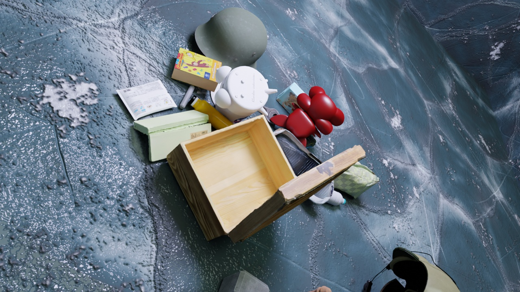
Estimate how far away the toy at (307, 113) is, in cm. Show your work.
Edges: (276, 125), (322, 87)
Actual span ≈ 19.0 cm
Span in pixels = √((322 − 276)² + (125 − 87)²) = 60 px
Focal length ≈ 370 px
Depth = focal length × actual span / span in pixels = 370 × 19.0 / 60 = 117.2 cm
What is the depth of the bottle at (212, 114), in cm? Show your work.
Edges: (191, 98), (226, 127)
Actual span ≈ 12.5 cm
Span in pixels = √((226 − 191)² + (127 − 98)²) = 45 px
Depth = focal length × actual span / span in pixels = 370 × 12.5 / 45 = 102.8 cm
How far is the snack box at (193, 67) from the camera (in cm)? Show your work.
Edges: (173, 69), (217, 83)
Actual span ≈ 13.3 cm
Span in pixels = √((217 − 173)² + (83 − 69)²) = 46 px
Depth = focal length × actual span / span in pixels = 370 × 13.3 / 46 = 107.0 cm
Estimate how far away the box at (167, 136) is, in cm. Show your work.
Edges: (135, 129), (208, 115)
Actual span ≈ 18.7 cm
Span in pixels = √((208 − 135)² + (129 − 115)²) = 74 px
Depth = focal length × actual span / span in pixels = 370 × 18.7 / 74 = 93.5 cm
